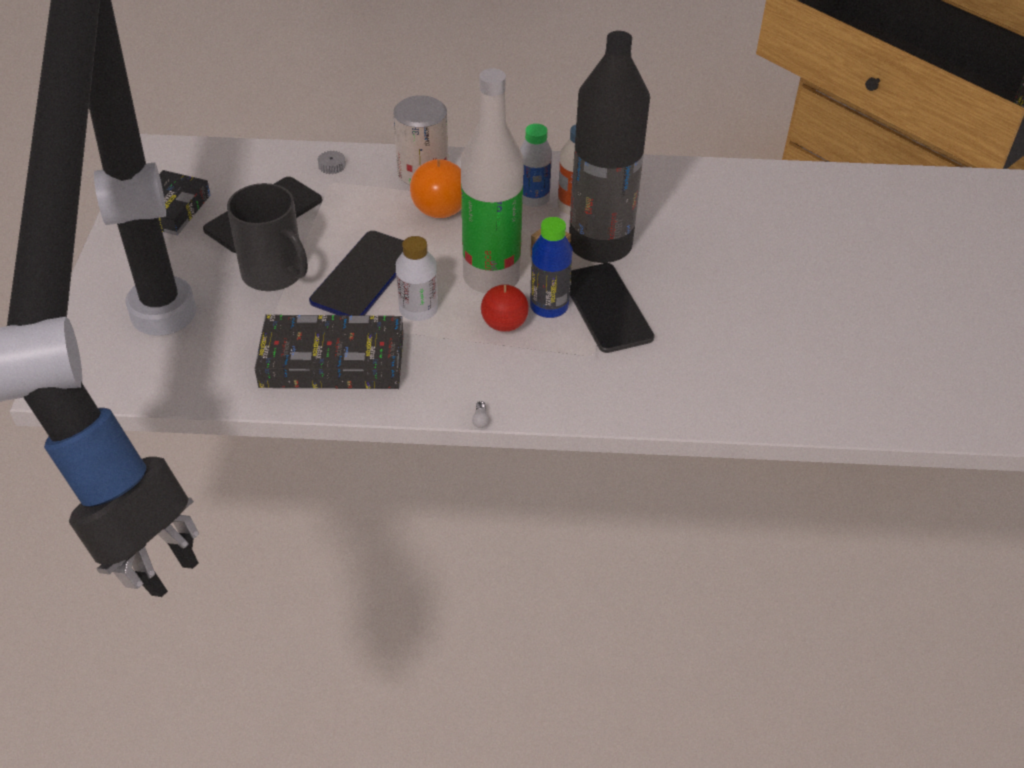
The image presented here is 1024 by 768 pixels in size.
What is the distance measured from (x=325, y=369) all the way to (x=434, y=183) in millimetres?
337

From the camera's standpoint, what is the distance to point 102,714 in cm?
205.3

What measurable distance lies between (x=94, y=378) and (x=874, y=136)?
6.502 ft

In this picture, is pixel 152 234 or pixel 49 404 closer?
pixel 49 404

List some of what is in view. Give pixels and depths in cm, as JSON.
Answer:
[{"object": "bulb", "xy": [480, 415], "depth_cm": 136.2}, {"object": "box", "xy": [330, 352], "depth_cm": 140.5}]

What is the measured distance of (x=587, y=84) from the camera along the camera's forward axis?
1.418 m

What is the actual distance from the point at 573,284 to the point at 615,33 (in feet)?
1.058

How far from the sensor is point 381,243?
5.193 feet

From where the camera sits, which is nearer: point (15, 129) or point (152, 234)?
point (152, 234)

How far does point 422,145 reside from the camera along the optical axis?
63.88 inches

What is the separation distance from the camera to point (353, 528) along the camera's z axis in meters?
2.332

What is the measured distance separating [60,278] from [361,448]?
1.452 metres

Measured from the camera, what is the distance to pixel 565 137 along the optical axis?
3.238 meters

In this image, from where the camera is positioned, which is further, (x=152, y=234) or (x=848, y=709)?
(x=848, y=709)

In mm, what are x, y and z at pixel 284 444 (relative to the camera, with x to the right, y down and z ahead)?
(-478, 127, 2476)

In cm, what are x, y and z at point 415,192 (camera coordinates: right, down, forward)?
(-13.1, -25.9, 159.4)

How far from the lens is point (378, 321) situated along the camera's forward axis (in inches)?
56.79

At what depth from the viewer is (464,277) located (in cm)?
154.2
